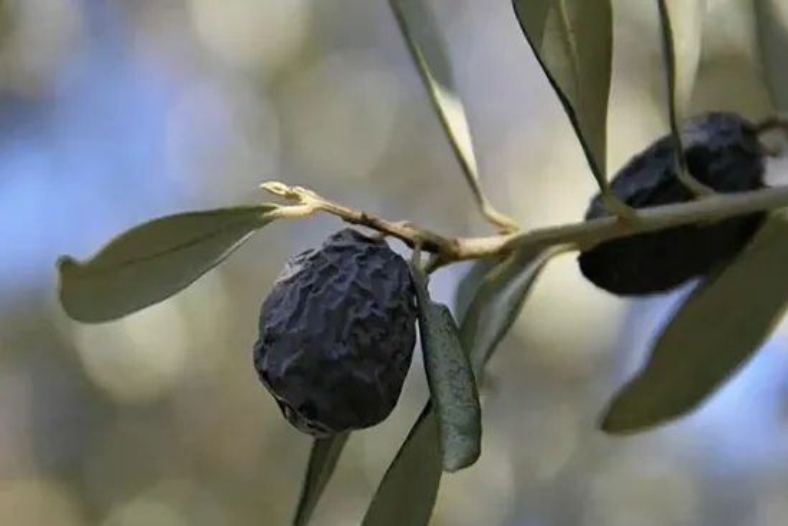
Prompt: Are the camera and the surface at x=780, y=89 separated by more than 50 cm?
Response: No

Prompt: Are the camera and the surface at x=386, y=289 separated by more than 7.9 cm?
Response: Yes

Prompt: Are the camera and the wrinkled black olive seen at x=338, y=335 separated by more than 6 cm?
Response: Yes

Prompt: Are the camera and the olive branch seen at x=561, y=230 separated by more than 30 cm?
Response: No

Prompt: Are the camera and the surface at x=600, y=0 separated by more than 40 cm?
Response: No

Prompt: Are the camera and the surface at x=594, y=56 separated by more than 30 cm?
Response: No

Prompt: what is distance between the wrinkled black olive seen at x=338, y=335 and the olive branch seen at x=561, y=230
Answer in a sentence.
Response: A straight line from the wrinkled black olive seen at x=338, y=335 to the olive branch seen at x=561, y=230 would be 3.0 cm long.

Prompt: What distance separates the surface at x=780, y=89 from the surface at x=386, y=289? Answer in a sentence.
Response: The actual distance between the surface at x=780, y=89 and the surface at x=386, y=289 is close to 8.5 cm.

